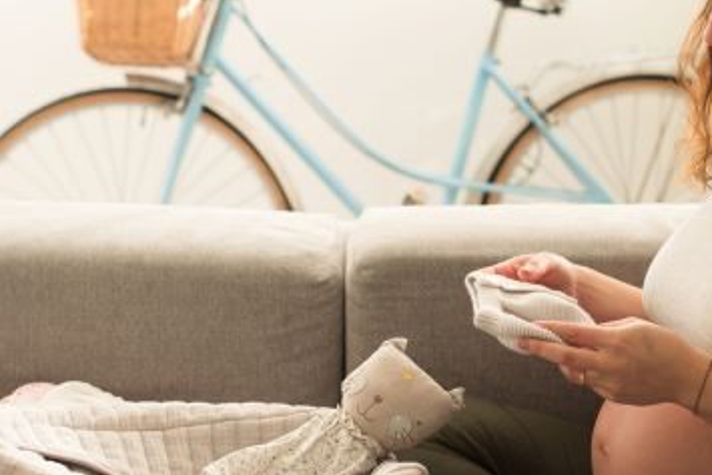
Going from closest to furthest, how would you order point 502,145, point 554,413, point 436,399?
point 436,399
point 554,413
point 502,145

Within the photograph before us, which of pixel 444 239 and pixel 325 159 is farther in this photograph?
pixel 325 159

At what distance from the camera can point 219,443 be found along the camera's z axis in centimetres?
139

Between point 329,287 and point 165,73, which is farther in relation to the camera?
point 165,73

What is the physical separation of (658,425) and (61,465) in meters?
0.53

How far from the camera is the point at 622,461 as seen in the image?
135 centimetres

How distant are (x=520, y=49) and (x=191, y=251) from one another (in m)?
1.56

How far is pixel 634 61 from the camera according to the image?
290 centimetres

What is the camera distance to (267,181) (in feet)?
9.17

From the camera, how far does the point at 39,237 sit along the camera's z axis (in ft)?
5.62

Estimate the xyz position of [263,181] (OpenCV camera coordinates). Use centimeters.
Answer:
(-17, -11, 281)

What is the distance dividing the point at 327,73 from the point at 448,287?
1.56 metres

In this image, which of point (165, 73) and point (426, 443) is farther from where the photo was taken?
point (165, 73)

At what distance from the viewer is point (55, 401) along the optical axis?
1520mm

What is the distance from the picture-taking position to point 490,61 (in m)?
2.87

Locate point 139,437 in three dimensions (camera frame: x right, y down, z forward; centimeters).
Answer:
(-20, 19, 140)

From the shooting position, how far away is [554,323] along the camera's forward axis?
1.23m

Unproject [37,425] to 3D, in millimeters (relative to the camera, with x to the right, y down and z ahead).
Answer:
(-296, 175, 1382)

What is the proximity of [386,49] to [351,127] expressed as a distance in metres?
0.18

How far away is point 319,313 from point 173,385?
0.18m

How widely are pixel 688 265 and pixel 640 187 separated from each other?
1.82m

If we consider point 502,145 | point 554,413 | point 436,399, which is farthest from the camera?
point 502,145

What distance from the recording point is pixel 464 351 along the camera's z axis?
1.64m
